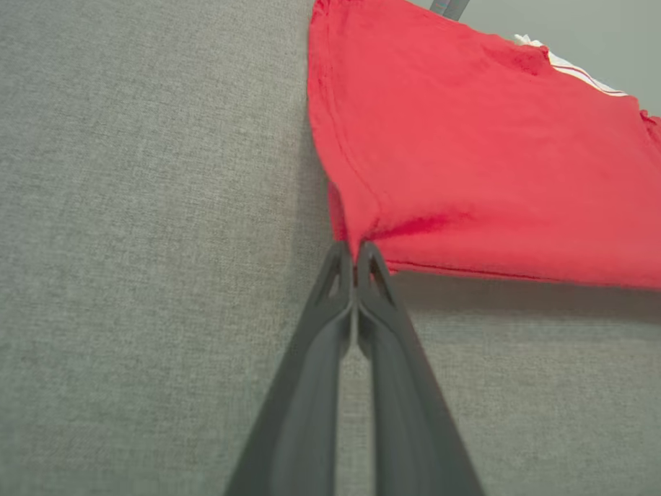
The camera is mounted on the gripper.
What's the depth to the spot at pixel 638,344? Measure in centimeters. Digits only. 21.2
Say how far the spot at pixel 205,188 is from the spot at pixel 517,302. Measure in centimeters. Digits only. 17.9
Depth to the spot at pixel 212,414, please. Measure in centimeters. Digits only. 13.9
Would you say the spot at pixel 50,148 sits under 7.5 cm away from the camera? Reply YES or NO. NO
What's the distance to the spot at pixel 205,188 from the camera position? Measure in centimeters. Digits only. 17.1
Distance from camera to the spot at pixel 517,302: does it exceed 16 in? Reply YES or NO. NO
